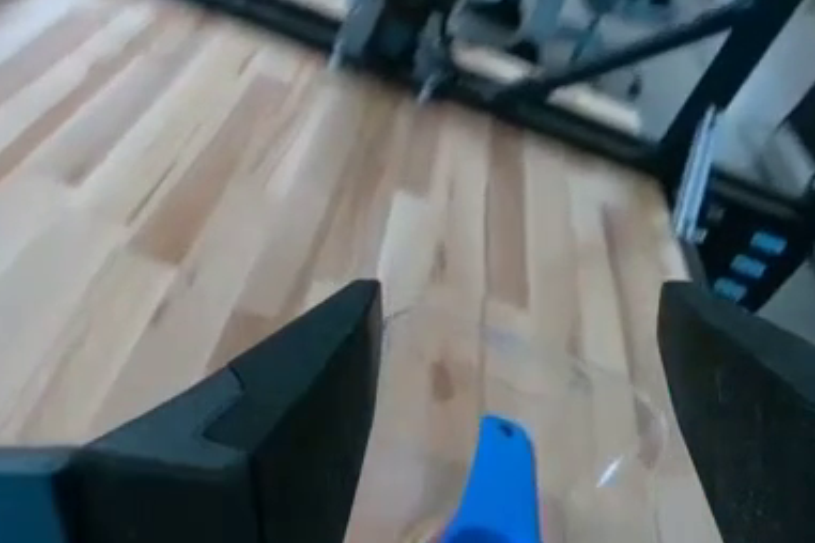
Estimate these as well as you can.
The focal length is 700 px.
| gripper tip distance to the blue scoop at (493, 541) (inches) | 10 |
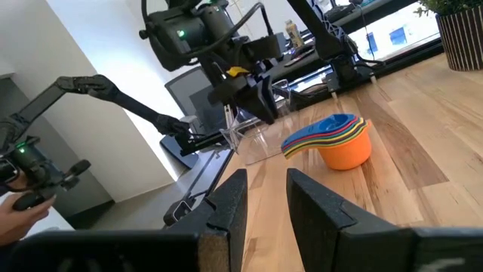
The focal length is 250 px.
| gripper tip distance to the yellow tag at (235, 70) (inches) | 11 |
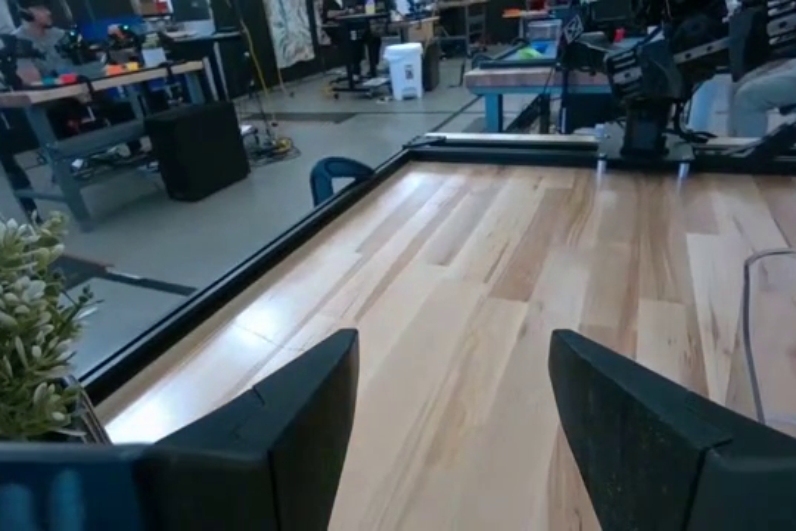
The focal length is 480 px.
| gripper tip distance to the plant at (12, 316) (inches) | 5 |
